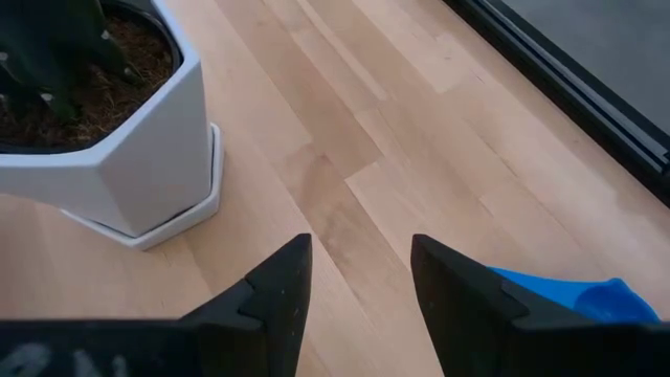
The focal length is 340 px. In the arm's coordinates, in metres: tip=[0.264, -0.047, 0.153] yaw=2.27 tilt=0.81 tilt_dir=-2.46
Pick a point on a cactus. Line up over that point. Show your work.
Cactus: pixel (57, 40)
Spot straight below the gripper: (343, 305)
Gap right in the picture ≈ -0.136 m
Gap up in the picture ≈ 0.093 m
Picture right, in the arm's axes = (cos(yaw), sin(yaw)) = (cos(2.27), sin(2.27)) = (-0.644, 0.765)
Picture up, in the arm's axes = (-sin(yaw), cos(yaw)) = (-0.765, -0.644)
Move = gap right × picture right + gap up × picture up = -0.136 × (-0.644, 0.765) + 0.093 × (-0.765, -0.644) = (0.016, -0.164) m
Target = tip + move = (0.264, -0.047) + (0.016, -0.164) = (0.280, -0.211) m
Distance to move = √(0.016² + (-0.164)²) = 0.165 m
Lined up to begin with (within 0.02 m)? 0.165 ≥ 0.02, so no
